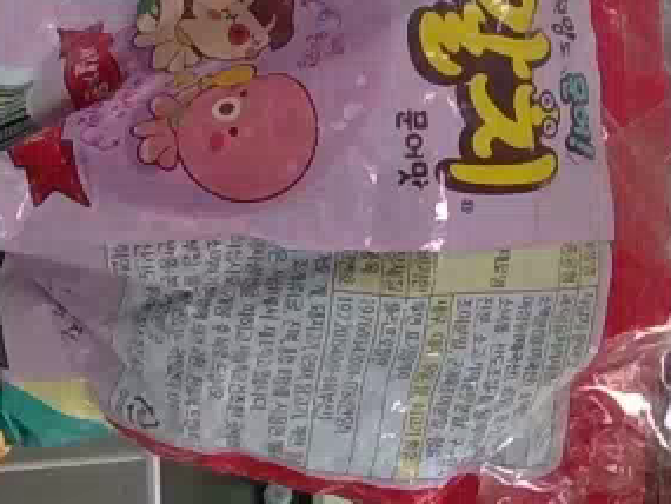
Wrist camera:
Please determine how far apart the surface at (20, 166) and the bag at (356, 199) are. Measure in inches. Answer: I'd say 2.4 in.
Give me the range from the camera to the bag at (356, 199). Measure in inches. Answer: Somewhere near 6.5 in.
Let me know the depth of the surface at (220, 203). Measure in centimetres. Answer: 16.4 cm, roughly.
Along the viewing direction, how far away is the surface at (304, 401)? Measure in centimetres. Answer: 18.5 cm, roughly.
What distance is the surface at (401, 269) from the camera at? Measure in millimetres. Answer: About 171 mm.
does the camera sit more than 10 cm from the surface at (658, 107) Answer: Yes
